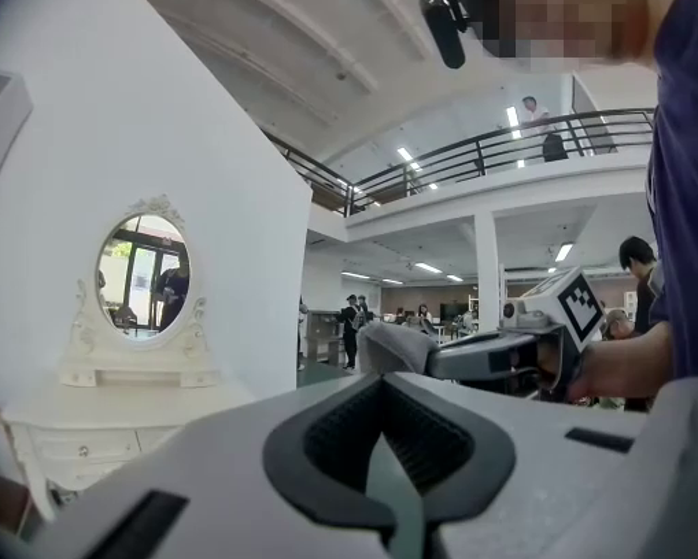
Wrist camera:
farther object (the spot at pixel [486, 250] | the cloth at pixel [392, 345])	The spot at pixel [486, 250].
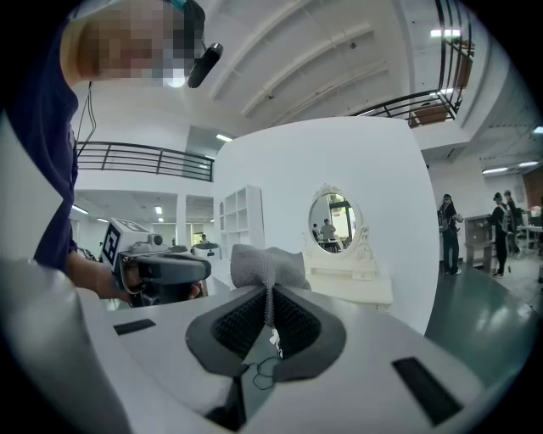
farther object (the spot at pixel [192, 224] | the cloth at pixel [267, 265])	The spot at pixel [192, 224].
